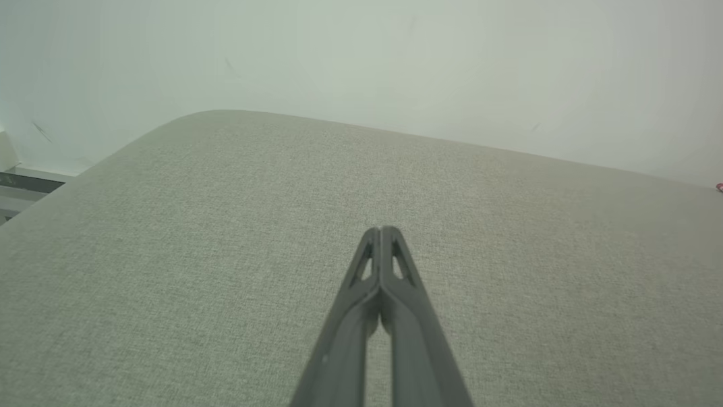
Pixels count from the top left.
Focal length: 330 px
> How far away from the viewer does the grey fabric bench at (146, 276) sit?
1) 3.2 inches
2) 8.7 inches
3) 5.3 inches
2
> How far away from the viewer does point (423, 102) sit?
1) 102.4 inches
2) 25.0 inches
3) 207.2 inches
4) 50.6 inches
2
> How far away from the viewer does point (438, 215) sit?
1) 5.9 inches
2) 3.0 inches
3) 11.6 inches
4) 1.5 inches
3
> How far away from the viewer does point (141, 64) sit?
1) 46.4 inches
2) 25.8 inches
2
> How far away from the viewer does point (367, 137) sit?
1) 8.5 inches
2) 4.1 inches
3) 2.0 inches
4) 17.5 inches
4
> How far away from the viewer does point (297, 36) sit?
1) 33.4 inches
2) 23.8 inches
2
